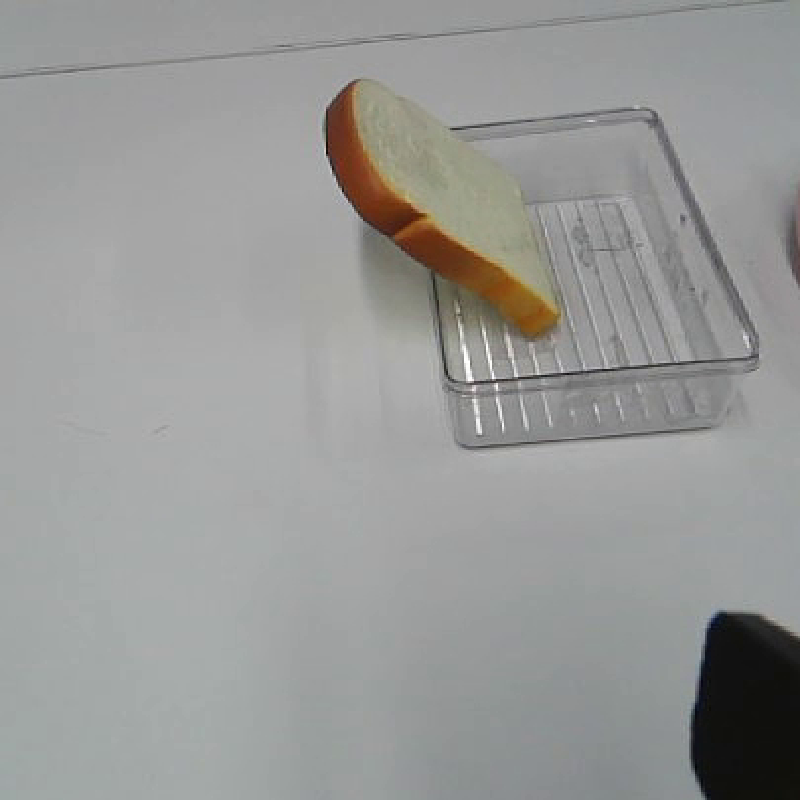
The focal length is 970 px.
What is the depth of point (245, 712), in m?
0.37
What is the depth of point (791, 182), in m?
0.55
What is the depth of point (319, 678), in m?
0.38
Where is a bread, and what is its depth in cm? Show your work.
Pixel: (413, 178)
Edge pixels: (326, 116), (551, 280)
Apparent size = sqrt((551 - 326)^2 + (280 - 116)^2) = 278 px
Real size ≈ 13.7 cm
Depth = focal length * real size / apparent size = 970 * 13.7 / 278 = 47.8 cm
